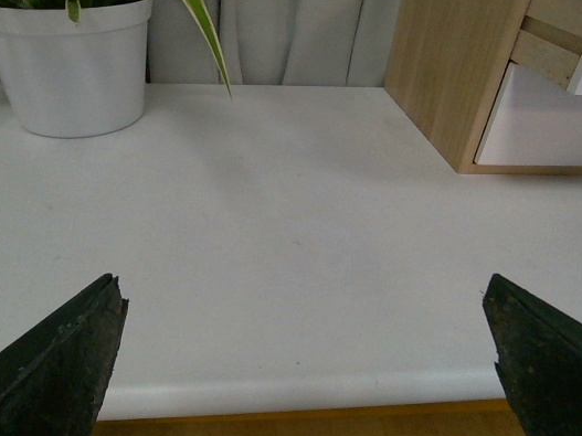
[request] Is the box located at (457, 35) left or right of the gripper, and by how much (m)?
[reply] right: 0.192 metres
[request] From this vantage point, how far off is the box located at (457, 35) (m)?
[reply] 0.440 metres
